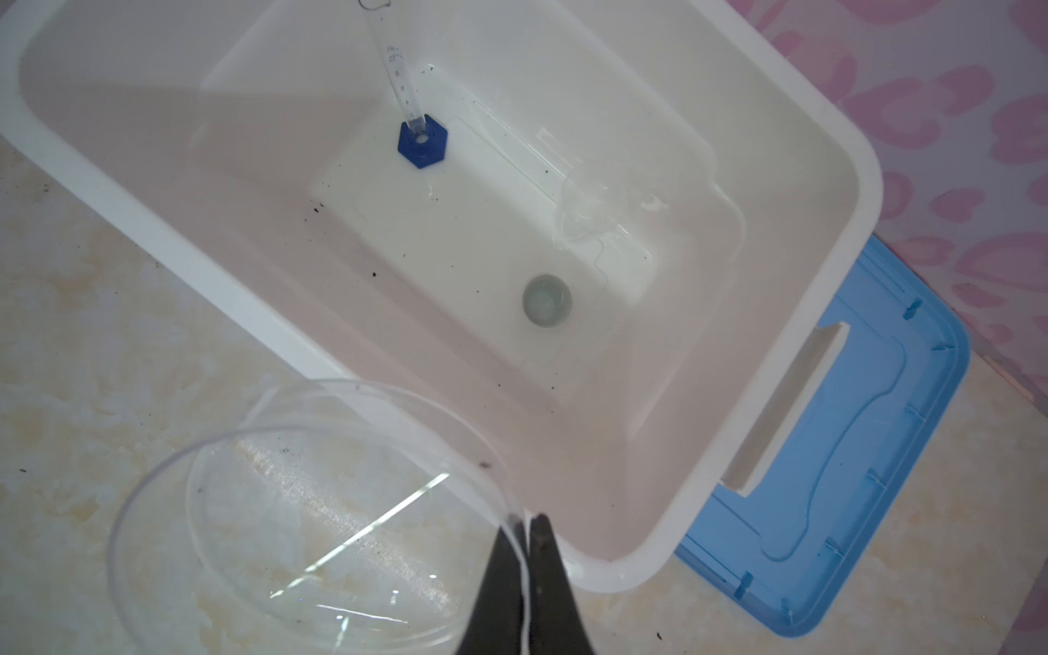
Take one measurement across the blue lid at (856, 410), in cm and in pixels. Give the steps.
Actual span ≈ 33.9 cm
Edge pixels: (737, 603), (931, 291)
Apparent span = √((931 - 737)² + (603 - 291)²) = 367 px
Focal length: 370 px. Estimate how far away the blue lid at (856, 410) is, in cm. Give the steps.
Depth = focal length · actual span / apparent span = 370 · 33.9 / 367 = 34.2 cm
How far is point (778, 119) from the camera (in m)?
0.184
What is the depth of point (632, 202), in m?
0.300
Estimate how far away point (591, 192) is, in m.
0.322
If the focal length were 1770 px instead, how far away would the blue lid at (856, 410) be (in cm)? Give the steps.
Depth = focal length · actual span / apparent span = 1770 · 33.9 / 367 = 163.5 cm
